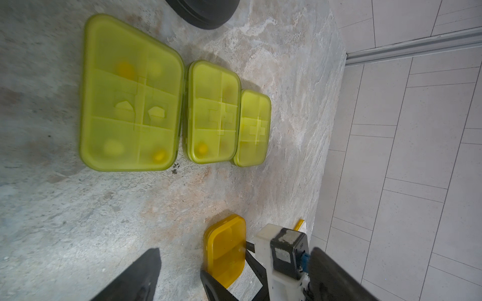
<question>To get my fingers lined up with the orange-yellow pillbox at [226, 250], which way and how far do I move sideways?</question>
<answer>1.1 cm to the left.</answer>
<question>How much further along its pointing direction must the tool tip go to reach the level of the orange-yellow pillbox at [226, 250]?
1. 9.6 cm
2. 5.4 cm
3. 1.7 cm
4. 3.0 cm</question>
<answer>1. 9.6 cm</answer>
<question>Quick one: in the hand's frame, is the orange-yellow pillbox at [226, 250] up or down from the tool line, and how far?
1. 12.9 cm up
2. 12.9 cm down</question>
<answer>2. 12.9 cm down</answer>
